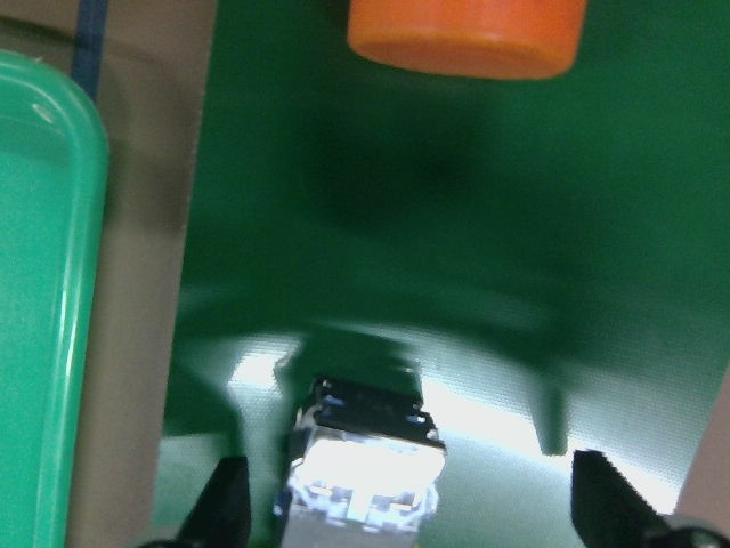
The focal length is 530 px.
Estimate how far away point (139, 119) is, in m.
0.190
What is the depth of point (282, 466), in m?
0.150
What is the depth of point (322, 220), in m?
0.134
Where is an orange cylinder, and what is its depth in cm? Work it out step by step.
Position in the image: (483, 39)
Opposite edges: (348, 39), (578, 39)
Apparent size = 578 - 348 = 230 px
True size ≈ 4.7 cm
Distance from the camera = focal length × true size / apparent size = 530 × 4.7 / 230 = 10.8 cm
